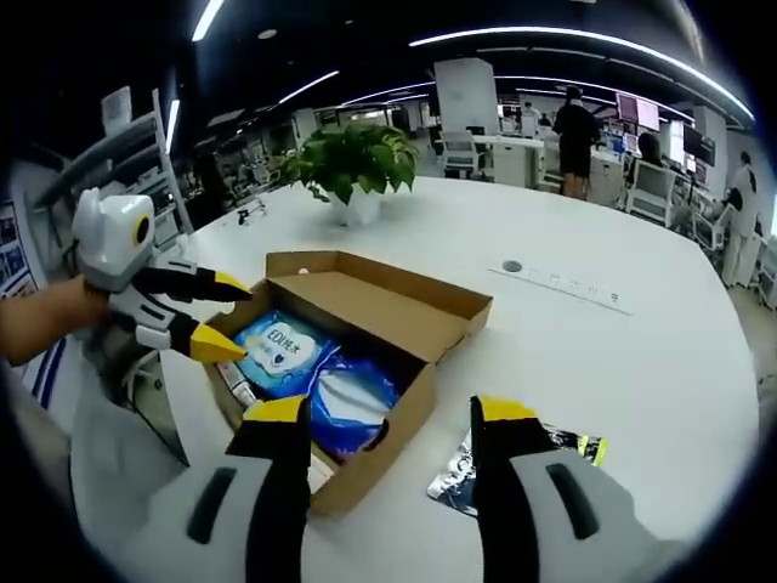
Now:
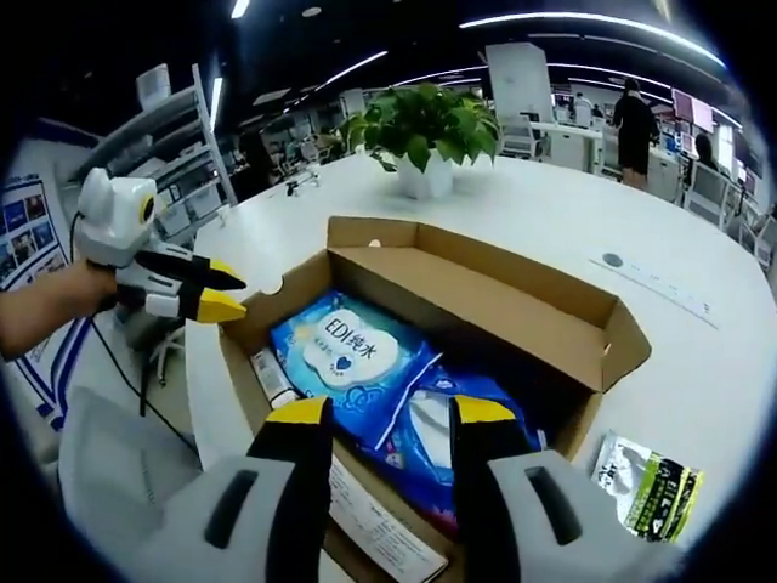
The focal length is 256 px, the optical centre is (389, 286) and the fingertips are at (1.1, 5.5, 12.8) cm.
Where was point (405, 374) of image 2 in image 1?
[316, 360]
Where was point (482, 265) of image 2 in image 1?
[387, 283]
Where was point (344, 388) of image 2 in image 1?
[279, 375]
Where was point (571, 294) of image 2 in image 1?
[456, 299]
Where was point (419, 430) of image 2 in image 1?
[323, 395]
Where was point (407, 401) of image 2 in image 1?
[317, 378]
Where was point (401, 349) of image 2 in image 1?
[316, 346]
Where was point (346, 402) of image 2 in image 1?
[281, 384]
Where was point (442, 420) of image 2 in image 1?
[338, 389]
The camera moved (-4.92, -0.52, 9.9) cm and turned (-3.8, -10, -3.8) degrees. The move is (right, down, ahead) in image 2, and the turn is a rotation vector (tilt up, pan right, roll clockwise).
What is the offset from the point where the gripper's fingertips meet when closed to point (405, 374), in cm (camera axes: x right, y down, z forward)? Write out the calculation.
In image 1: (316, 360)
Lens distortion: too large to triangulate
Depth ≈ 19.1 cm
Right of the camera ≈ 1.3 cm
Down from the camera ≈ 6.8 cm
From the fingertips = (right, down, depth) - fingertips = (1.3, 6.8, 19.1) - (1.1, 5.5, 12.8) = (0.2, 1.3, 6.3) cm
Between the fingers? no
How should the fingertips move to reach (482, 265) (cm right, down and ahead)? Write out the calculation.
In image 1: (387, 283)
Lens distortion: too large to triangulate
Depth ≈ 30.7 cm
Right of the camera ≈ 11.8 cm
Down from the camera ≈ -2.7 cm
From the fingertips = (right, down, depth) - fingertips = (11.8, -2.7, 30.7) - (1.1, 5.5, 12.8) = (10.7, -8.2, 17.9) cm
Between the fingers? no
